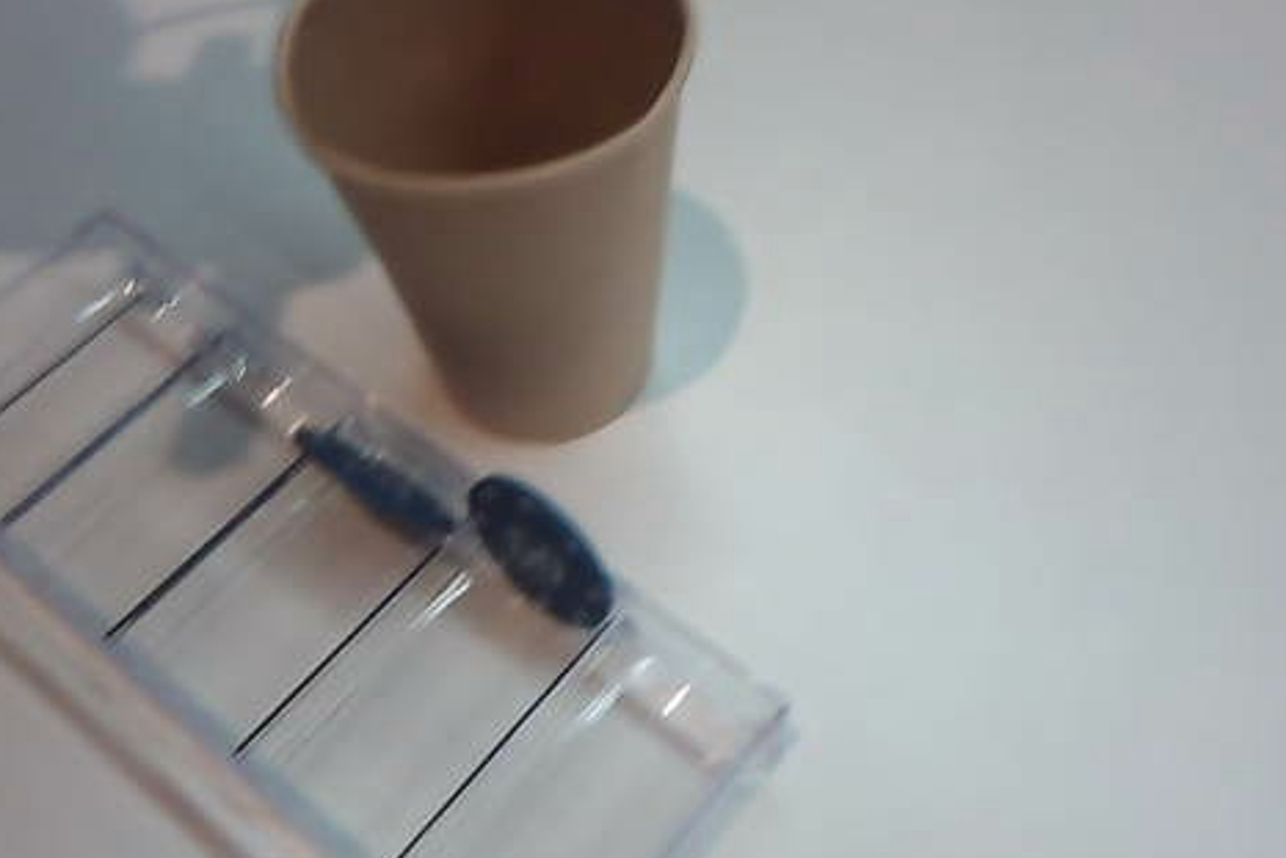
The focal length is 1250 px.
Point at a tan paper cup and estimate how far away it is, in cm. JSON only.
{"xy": [484, 67], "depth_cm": 27.1}
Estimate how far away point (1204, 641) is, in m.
0.263
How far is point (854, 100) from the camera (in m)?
0.342
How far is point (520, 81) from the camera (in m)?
0.275
